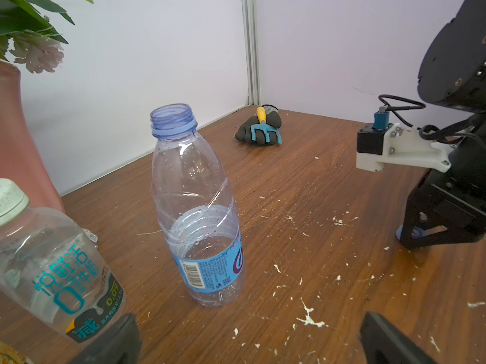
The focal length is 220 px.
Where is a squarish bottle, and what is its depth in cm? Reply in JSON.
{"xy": [35, 252], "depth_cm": 17.3}
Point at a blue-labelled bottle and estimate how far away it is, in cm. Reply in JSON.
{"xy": [195, 205], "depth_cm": 17.4}
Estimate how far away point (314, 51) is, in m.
0.61
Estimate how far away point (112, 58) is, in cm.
47.6
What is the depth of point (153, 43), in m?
0.52
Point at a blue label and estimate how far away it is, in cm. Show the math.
Pixel: (208, 274)
Edge pixels: (184, 278), (243, 254)
Size in the image = sqrt((243 - 184)^2 + (278 - 254)^2) = 64 px
Real size ≈ 6.1 cm
Depth = focal length * real size / size in the image = 220 * 6.1 / 64 = 21.0 cm
